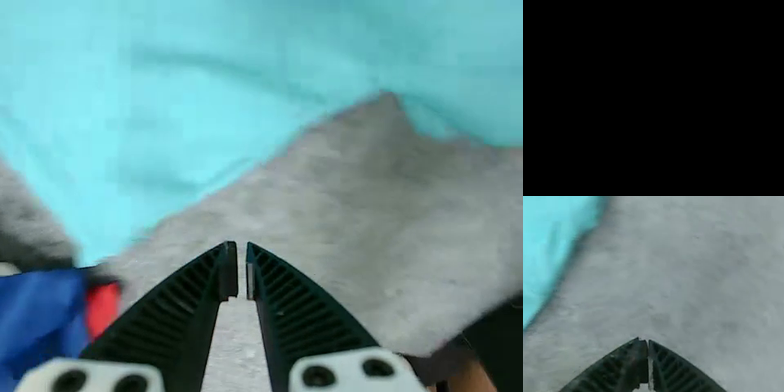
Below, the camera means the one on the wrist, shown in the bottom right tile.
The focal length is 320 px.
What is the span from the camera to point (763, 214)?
379 mm

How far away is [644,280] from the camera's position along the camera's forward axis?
31.8 cm

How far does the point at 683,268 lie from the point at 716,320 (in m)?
0.070

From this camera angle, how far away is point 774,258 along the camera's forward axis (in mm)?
385

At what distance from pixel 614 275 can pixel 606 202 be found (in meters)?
0.068

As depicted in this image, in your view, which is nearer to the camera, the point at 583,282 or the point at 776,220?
the point at 583,282

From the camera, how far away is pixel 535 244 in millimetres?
280

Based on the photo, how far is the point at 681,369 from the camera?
11.4 centimetres

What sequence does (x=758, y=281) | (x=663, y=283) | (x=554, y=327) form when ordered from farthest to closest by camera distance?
(x=758, y=281), (x=663, y=283), (x=554, y=327)

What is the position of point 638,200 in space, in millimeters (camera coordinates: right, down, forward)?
(-15, -91, 317)

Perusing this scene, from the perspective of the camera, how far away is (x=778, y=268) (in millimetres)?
387

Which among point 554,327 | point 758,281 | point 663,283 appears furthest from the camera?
point 758,281

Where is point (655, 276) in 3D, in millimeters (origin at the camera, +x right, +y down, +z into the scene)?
(2, -18, 323)

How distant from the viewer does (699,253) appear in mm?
344

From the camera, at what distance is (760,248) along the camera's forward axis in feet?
1.235

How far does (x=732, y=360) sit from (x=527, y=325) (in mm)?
220

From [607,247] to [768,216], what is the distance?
8.00 inches

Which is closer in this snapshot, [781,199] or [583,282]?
[583,282]

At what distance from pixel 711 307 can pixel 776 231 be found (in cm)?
13.0

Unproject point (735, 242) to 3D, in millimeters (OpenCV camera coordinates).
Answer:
(93, -58, 362)

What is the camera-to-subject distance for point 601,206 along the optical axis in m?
0.303

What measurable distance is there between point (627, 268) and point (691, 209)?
9.5 centimetres
